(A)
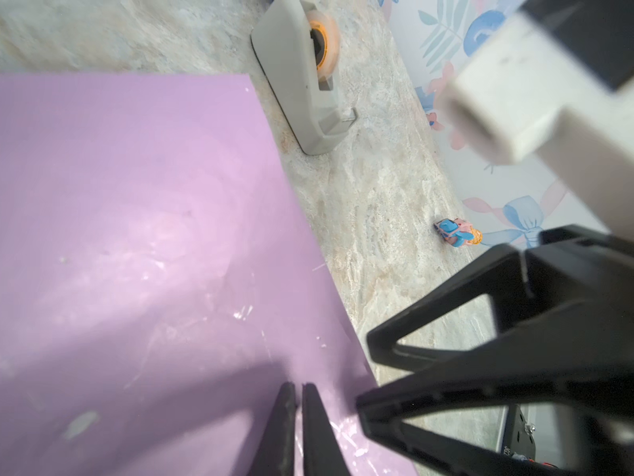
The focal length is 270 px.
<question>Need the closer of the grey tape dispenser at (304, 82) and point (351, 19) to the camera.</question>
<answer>The grey tape dispenser at (304, 82).</answer>
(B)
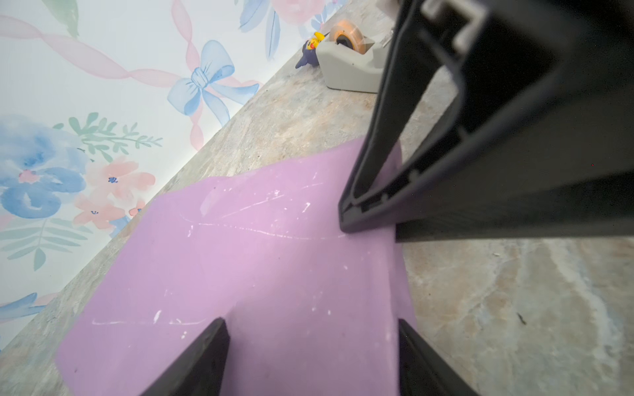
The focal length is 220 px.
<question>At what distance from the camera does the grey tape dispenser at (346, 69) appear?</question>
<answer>Approximately 27.3 centimetres.</answer>
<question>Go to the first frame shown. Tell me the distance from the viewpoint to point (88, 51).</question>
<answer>Approximately 15.1 centimetres.</answer>
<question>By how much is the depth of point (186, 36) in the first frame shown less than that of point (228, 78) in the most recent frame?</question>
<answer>25.9 centimetres.</answer>
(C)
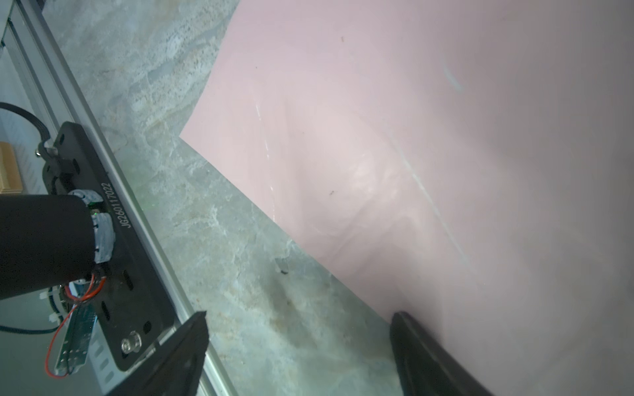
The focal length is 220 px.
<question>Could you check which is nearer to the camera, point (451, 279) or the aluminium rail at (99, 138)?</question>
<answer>Point (451, 279).</answer>
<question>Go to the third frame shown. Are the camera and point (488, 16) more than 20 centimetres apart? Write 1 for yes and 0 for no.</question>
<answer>0</answer>
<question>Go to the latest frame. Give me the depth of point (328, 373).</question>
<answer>Approximately 11.0 centimetres.</answer>
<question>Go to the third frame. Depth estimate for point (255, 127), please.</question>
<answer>Approximately 12.7 centimetres.</answer>
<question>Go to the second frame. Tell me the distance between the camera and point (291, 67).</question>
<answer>Approximately 44.0 centimetres.</answer>
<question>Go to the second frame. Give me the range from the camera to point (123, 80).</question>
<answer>Approximately 37.5 centimetres.</answer>
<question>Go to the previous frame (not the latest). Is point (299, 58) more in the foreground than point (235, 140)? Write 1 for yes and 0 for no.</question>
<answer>0</answer>
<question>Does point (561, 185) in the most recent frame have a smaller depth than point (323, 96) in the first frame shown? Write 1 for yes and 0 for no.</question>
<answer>1</answer>
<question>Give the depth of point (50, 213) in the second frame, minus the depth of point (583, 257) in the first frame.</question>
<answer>28.6 centimetres.</answer>
